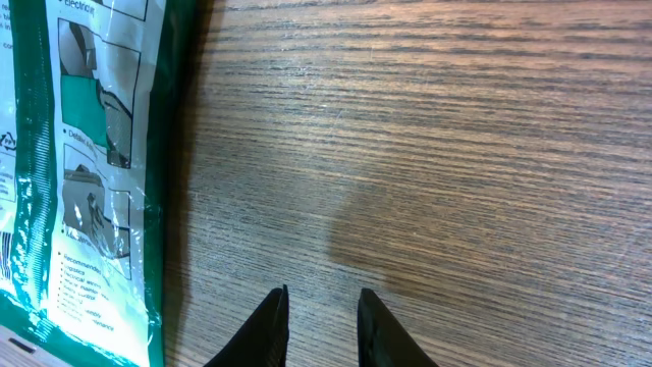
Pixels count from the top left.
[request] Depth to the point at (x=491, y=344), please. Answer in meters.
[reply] About 0.095 meters.
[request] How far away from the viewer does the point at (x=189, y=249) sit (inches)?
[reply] Estimated at 5.2 inches.
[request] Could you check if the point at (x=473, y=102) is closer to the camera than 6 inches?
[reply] Yes.
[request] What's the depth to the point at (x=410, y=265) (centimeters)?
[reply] Somewhere near 9.8 centimeters.
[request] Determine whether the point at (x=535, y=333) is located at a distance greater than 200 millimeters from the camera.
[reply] No.
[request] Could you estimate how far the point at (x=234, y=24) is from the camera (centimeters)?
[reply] Maybe 10.0 centimeters.
